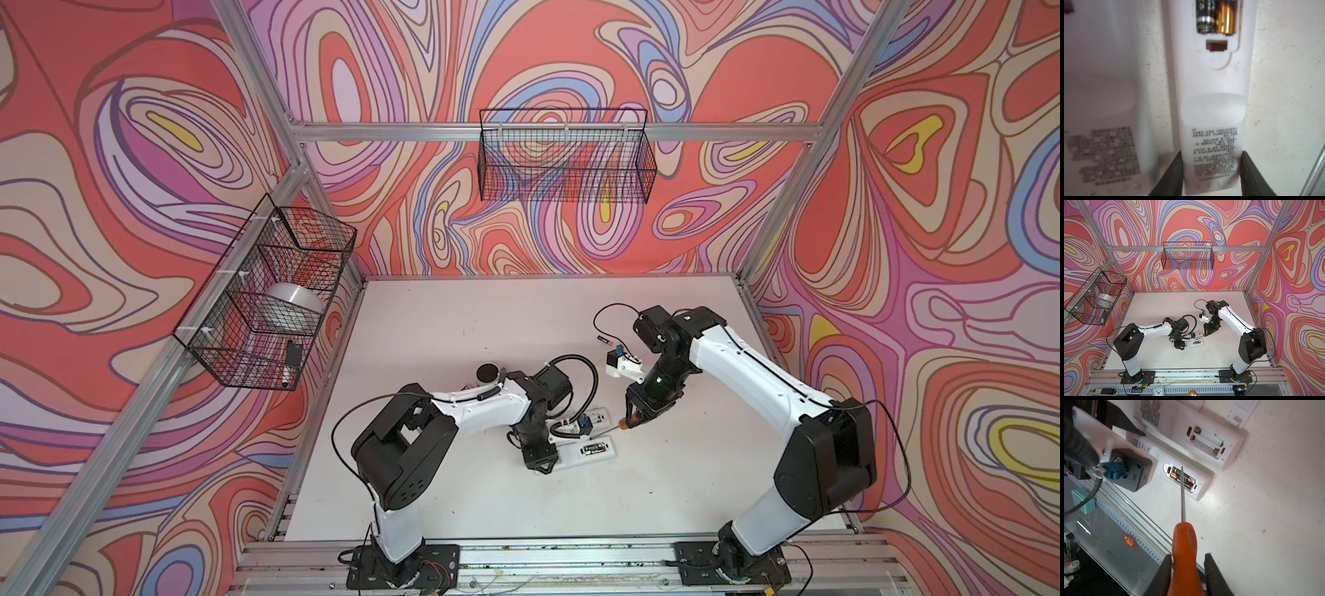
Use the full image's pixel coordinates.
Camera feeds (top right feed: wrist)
Question: I'm the arm. In my wrist camera, how far is the white remote at [1213, 81] above or below where I'm pointing?
Answer: 2.6 inches up

Question: Guess how far the white remote at [1213, 81] is from the lens.
Answer: 2.6 inches

